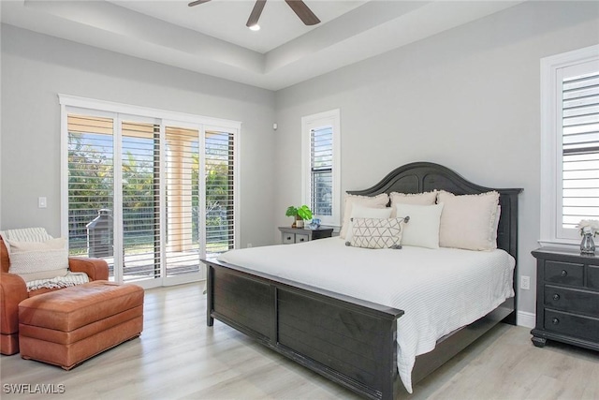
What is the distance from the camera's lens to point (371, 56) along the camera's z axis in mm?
4477

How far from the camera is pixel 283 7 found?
383cm

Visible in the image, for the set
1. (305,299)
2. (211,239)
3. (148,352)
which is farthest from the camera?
(211,239)

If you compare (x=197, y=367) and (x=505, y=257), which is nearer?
(x=197, y=367)

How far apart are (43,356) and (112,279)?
1.86m

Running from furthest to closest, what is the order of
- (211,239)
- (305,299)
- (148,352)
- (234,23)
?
(211,239) → (234,23) → (148,352) → (305,299)

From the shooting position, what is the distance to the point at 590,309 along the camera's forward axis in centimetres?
260

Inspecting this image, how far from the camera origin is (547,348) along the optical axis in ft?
9.19

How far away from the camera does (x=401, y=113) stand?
422 cm

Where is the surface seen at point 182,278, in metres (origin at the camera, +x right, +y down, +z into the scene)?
(-1.63, 1.10, 4.96)

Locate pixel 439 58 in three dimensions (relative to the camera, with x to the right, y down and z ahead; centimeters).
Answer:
(152, -153, 384)

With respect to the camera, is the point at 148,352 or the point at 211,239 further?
the point at 211,239

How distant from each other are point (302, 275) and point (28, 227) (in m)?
3.15

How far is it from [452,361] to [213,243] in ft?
11.9

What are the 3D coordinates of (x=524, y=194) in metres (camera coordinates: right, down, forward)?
(2.06, -0.05, 3.25)

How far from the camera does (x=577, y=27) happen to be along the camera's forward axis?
296 centimetres

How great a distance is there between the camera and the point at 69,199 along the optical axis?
4000mm

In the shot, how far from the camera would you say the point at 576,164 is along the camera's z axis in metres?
2.99

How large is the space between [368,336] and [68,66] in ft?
14.0

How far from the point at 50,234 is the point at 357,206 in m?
3.38

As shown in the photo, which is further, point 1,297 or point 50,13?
point 50,13

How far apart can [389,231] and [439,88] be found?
1.74 m

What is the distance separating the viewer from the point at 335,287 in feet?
7.25
